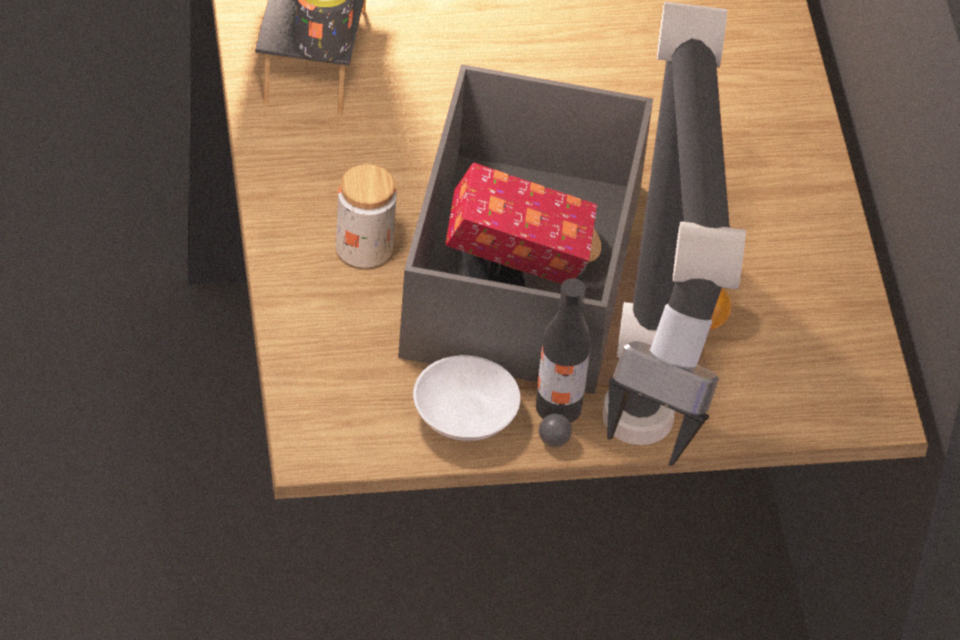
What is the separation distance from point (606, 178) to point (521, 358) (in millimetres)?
377

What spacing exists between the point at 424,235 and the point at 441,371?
0.583 feet

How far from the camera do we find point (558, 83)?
16.439 feet

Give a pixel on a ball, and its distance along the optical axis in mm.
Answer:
[555,430], 4787 mm

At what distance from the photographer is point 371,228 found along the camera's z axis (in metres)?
4.937

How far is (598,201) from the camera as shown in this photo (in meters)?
5.103

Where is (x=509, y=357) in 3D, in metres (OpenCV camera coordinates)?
(0.038, 0.048, 4.859)

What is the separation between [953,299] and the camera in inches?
188.42

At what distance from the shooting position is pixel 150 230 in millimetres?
6206

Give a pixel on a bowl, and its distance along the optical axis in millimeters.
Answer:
[466,397], 4855 millimeters

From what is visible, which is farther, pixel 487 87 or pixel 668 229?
pixel 487 87

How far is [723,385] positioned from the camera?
4905 mm

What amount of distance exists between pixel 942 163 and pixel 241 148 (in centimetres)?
97.0

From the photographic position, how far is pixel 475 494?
588.2cm

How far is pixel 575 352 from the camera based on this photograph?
15.551 feet

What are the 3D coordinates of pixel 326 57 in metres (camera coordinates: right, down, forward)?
(-0.205, -0.351, 5.061)

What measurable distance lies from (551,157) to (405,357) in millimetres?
394

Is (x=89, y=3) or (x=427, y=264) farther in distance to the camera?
(x=89, y=3)

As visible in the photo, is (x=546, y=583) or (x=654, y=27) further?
(x=546, y=583)
